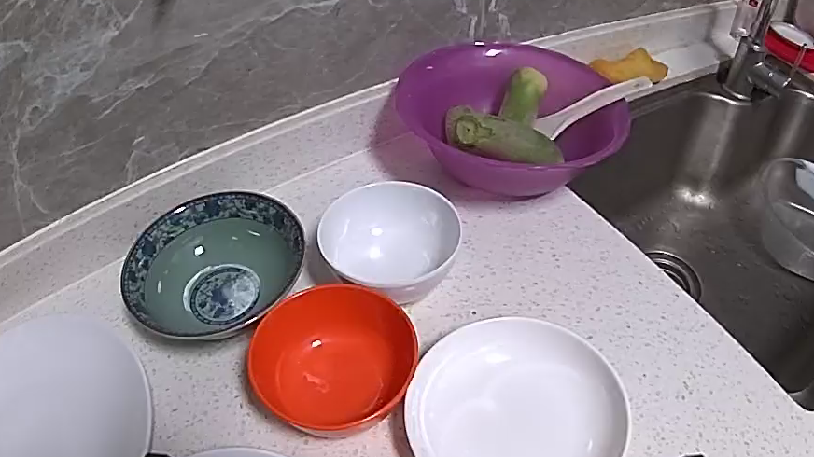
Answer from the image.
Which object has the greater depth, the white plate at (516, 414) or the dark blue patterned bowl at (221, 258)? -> dark blue patterned bowl
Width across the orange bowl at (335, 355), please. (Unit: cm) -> 11.5
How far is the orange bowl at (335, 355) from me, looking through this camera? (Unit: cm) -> 41.3
